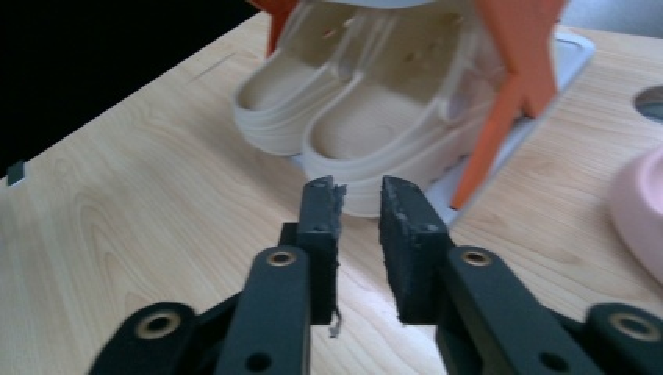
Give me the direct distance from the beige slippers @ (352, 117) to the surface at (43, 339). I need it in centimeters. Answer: 29.9
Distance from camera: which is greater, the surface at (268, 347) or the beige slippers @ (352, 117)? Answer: beige slippers @ (352, 117)
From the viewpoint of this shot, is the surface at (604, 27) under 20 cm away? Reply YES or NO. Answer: NO
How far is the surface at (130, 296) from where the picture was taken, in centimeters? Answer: 27.1
